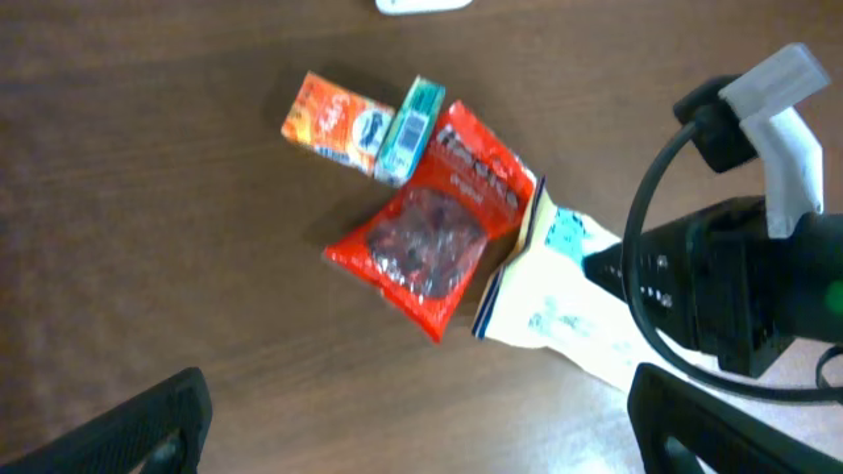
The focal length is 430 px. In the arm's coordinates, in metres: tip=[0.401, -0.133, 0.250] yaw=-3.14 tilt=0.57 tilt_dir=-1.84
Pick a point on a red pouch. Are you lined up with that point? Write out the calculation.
Red pouch: at (411, 252)
Where the gripper would land: (368, 306)
Error right in the picture ≈ 0.030 m
Error up in the picture ≈ 0.043 m
Picture right, in the arm's axes = (cos(yaw), sin(yaw)) = (cos(-3.14), sin(-3.14)) = (-1.000, -0.002)
Picture up, in the arm's axes = (-sin(yaw), cos(yaw)) = (0.002, -1.000)
Move = error right × picture right + error up × picture up = 0.030 × (-1.000, -0.002) + 0.043 × (0.002, -1.000) = (-0.030, -0.043) m
Goal = tip + move = (0.401, -0.133) + (-0.030, -0.043) = (0.371, -0.176) m
Distance to move = √((-0.030)² + (-0.043)²) = 0.052 m
Lined up (within 0.02 m)? 0.052 ≥ 0.02, so no
